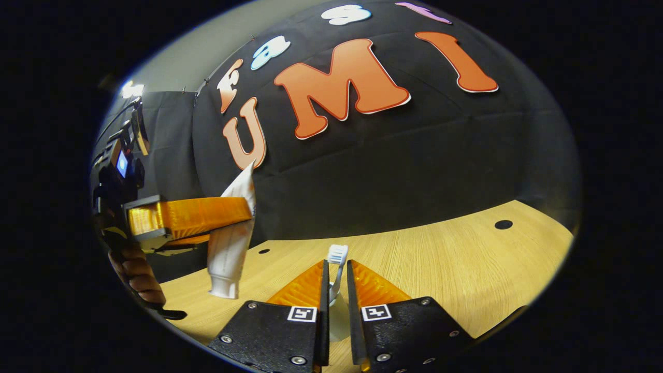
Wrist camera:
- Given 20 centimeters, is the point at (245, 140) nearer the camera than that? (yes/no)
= No
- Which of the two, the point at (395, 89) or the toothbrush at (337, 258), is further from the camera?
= point at (395, 89)
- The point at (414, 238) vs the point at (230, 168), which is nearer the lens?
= point at (414, 238)
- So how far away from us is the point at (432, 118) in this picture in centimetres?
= 32.1
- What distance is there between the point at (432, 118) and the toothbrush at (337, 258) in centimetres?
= 40.8
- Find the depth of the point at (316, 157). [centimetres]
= 48.9
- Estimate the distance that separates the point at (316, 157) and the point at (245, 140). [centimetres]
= 34.3
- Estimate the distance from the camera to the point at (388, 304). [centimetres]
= 6.6
